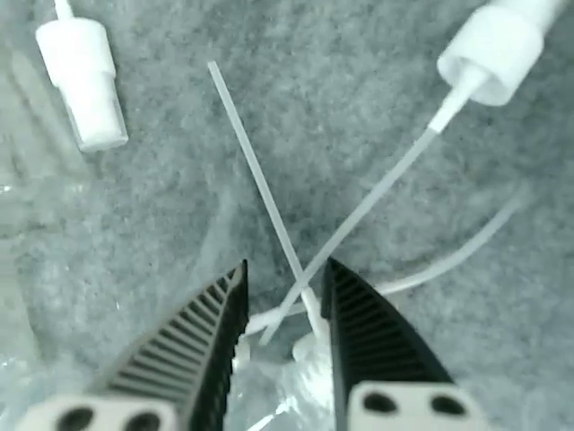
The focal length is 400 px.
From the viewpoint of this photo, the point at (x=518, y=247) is 141 mm away.
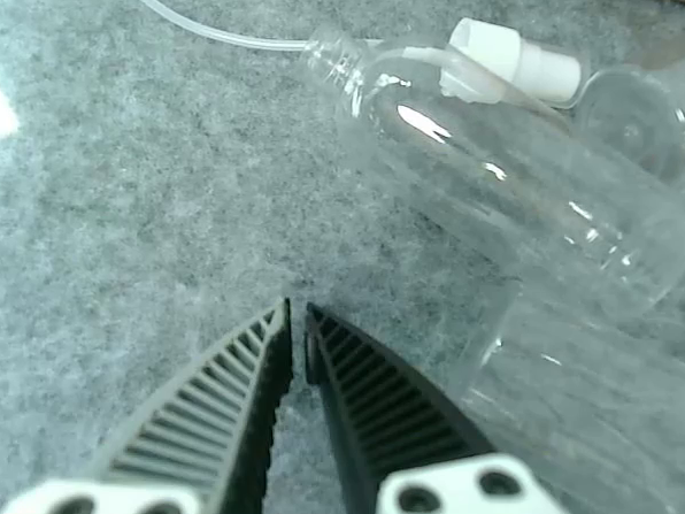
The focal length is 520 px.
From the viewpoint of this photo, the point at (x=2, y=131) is 163 mm away.
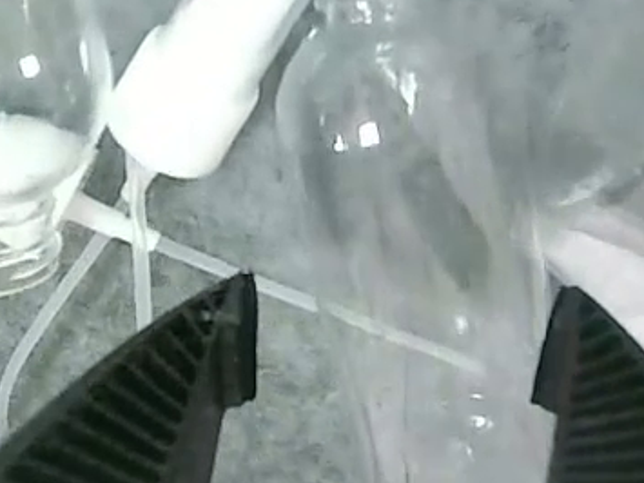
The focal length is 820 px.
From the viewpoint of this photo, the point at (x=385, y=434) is 207 mm away.
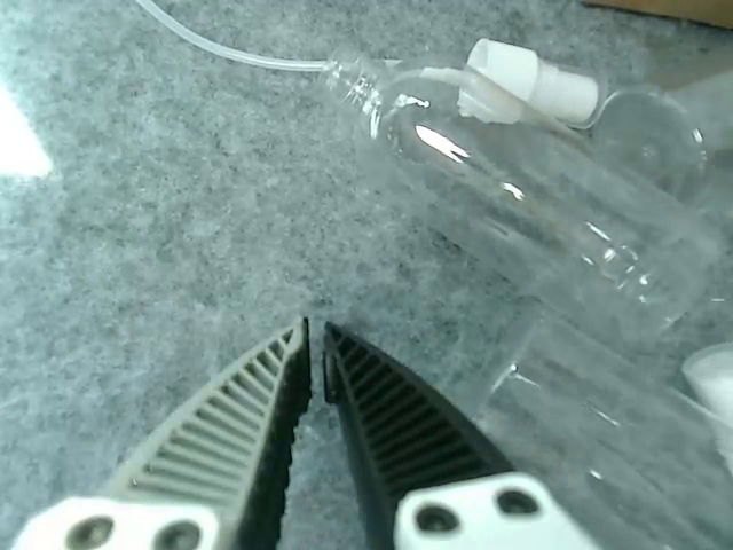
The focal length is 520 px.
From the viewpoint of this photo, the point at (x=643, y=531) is 148 mm away.
